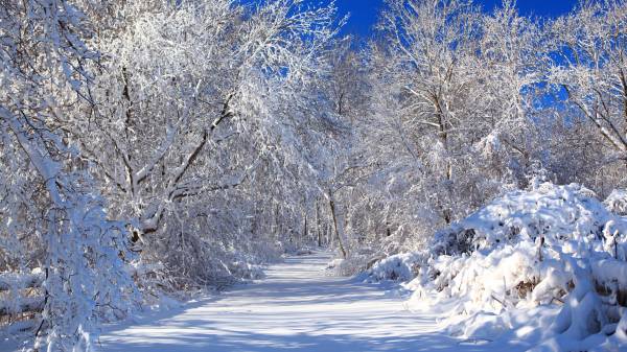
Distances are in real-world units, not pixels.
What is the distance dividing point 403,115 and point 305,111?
572cm

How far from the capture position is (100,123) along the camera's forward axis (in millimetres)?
9438

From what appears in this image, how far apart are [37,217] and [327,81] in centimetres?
931

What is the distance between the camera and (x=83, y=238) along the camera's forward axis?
4.06 meters

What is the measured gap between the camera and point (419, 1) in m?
15.7

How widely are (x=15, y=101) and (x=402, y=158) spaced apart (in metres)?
11.7

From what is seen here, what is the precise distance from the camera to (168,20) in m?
10.0

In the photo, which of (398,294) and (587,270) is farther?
(398,294)

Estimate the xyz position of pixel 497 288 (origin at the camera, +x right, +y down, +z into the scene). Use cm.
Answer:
(208, 127, 595)

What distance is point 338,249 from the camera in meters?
19.6

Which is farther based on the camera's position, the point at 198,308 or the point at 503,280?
the point at 198,308

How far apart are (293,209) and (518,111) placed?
6630 millimetres

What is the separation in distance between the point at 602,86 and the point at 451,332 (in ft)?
41.6

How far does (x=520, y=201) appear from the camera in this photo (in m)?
8.36

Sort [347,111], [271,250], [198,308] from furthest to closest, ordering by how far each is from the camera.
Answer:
1. [347,111]
2. [271,250]
3. [198,308]

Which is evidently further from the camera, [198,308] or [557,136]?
[557,136]

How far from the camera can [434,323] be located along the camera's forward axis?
616cm

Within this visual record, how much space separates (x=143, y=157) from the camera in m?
11.0

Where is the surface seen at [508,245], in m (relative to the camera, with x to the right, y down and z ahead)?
(2.52, 0.90, 6.81)

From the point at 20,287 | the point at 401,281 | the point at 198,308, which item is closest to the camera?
the point at 20,287

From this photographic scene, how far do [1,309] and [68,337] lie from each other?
6.96 ft

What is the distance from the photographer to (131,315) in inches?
279

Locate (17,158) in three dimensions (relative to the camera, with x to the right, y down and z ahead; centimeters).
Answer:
(-254, -15, 452)
